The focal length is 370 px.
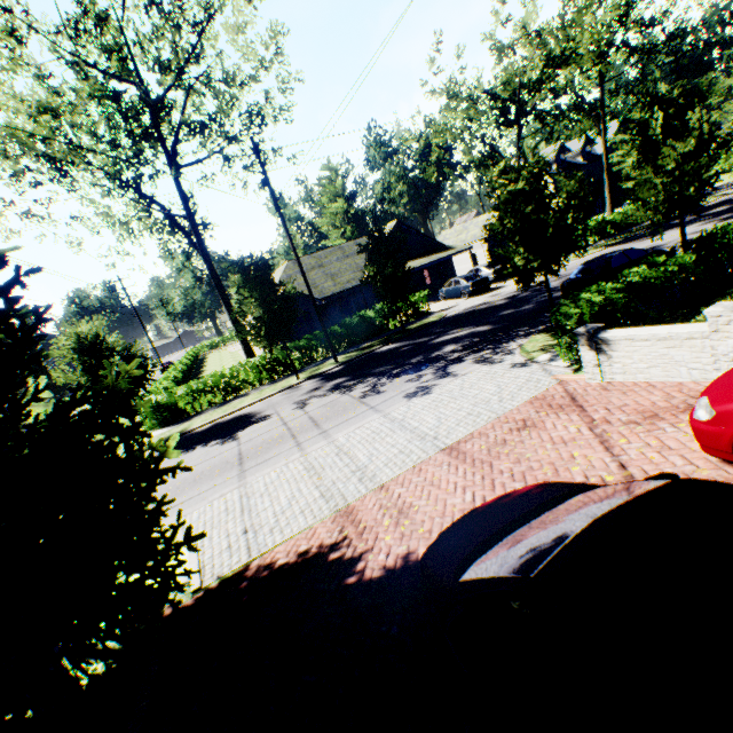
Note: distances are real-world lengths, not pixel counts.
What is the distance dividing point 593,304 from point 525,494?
24.4ft

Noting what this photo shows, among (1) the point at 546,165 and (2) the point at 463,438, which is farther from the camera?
(1) the point at 546,165

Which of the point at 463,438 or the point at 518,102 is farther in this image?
the point at 518,102

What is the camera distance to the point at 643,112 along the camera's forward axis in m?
14.6

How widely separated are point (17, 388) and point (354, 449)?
678cm

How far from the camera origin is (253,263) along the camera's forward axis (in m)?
18.2

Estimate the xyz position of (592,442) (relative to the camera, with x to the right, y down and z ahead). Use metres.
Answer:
(3.79, 1.28, 6.15)

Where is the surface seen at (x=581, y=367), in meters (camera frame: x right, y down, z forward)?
(5.71, 0.02, 9.74)

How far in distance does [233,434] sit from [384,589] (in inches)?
460

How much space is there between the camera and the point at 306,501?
823cm

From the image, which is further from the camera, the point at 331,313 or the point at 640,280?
the point at 331,313

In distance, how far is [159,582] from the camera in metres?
4.74

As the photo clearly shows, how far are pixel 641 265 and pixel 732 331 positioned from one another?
20.1 feet

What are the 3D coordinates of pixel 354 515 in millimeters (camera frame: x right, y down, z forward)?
(-231, 2872, 7043)

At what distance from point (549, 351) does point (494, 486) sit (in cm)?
708

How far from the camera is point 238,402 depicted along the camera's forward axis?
19.8 m

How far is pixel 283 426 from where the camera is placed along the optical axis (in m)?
13.7

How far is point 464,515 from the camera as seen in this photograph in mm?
4055

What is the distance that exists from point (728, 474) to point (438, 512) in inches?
145

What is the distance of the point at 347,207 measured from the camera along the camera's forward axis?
66.0m

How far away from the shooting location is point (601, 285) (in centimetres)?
1058

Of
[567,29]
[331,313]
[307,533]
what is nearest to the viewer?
[307,533]

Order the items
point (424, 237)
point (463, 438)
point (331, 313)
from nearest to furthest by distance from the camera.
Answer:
point (463, 438), point (331, 313), point (424, 237)
